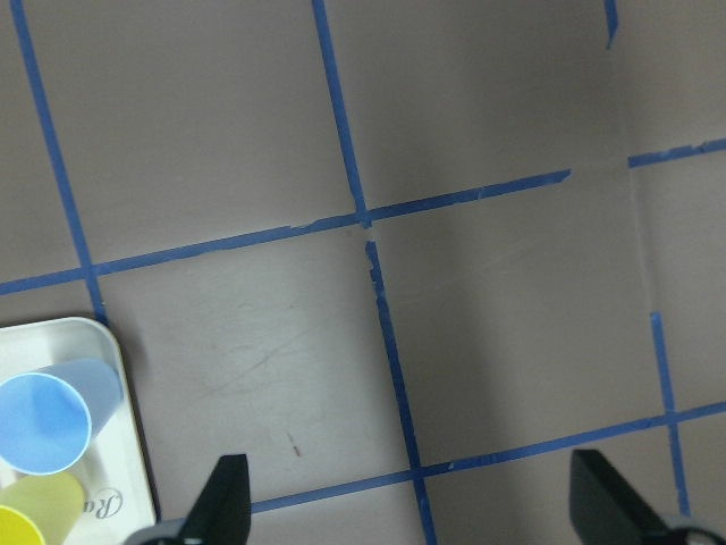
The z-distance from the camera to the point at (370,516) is 0.493 m.
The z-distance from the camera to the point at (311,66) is 0.446 m.
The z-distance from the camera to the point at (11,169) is 0.464 m.
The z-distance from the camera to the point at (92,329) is 0.477 m.
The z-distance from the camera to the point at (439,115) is 0.447 m.
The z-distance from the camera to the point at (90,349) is 0.478 m.
